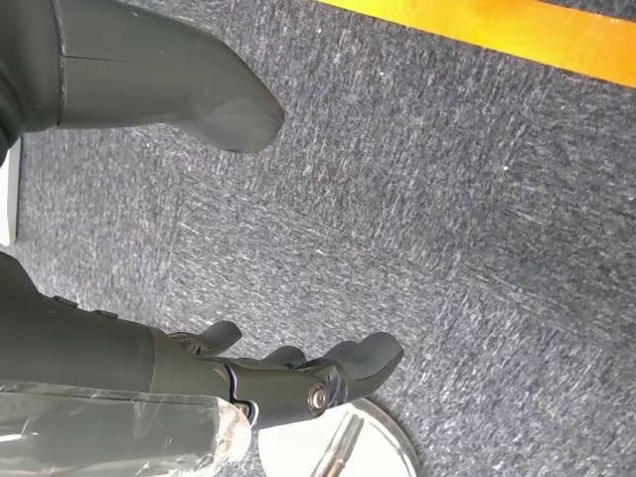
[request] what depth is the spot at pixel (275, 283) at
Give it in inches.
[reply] about 29.5 in
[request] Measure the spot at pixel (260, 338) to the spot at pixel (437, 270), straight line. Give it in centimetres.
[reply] about 35.0 cm
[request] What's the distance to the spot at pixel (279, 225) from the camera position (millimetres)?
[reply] about 715 mm
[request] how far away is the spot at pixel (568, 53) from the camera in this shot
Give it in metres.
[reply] about 0.514 m
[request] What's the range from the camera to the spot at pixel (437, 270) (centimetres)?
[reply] about 63.2 cm
